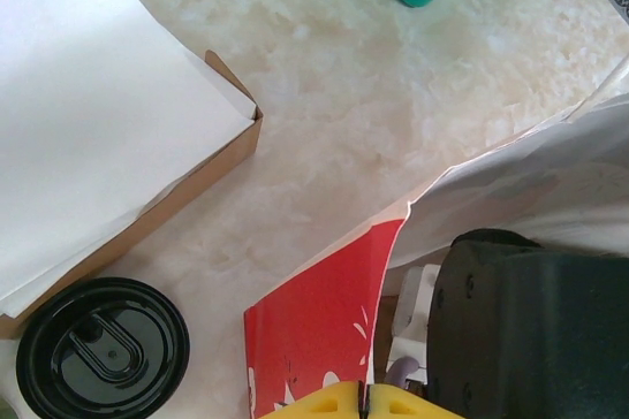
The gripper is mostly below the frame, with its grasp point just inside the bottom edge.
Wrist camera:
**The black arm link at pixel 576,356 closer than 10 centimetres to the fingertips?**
yep

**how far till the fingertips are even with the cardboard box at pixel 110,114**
22.1 centimetres

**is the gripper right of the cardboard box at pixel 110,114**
yep

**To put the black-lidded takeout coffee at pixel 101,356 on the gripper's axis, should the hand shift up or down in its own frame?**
down

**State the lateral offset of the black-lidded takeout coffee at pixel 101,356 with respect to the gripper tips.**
left by 15.8 centimetres

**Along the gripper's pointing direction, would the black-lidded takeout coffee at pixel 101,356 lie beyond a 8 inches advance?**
nope

